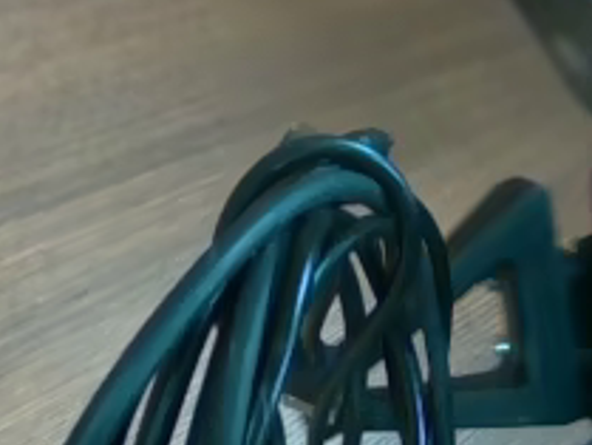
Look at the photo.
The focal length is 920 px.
**What distance separates the spot at pixel column 21, row 97 from the spot at pixel column 55, row 43?
(1) 0.04 m
(2) 0.06 m
(3) 0.02 m
(4) 0.03 m**
1

**The spot at pixel column 55, row 43 and the spot at pixel column 256, row 418: which is further from the camera?
(1) the spot at pixel column 55, row 43
(2) the spot at pixel column 256, row 418**
1

**Along the viewing direction, how far away is the spot at pixel column 457, row 111?
(1) 0.55 m
(2) 1.83 m
(3) 3.33 m
(4) 1.01 m**
1

